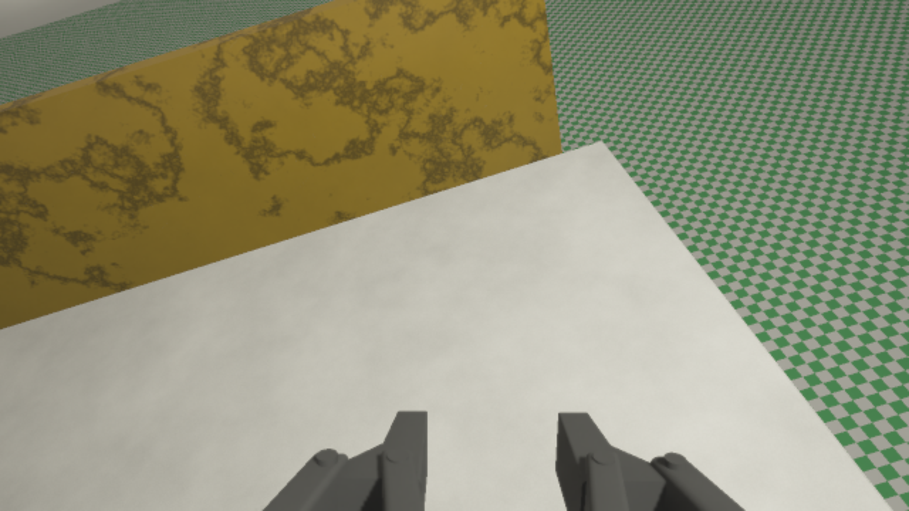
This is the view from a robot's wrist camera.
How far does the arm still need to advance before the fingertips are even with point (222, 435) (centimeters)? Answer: 18.5 centimeters.
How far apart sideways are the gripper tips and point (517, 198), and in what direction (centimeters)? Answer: 3.8 centimeters to the right.
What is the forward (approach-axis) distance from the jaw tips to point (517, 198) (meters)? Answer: Still 0.317 meters.
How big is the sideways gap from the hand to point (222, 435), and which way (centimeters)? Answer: My estimate is 15.3 centimeters to the left.
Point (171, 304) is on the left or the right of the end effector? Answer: I'd say left.
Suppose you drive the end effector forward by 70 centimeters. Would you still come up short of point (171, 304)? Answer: No
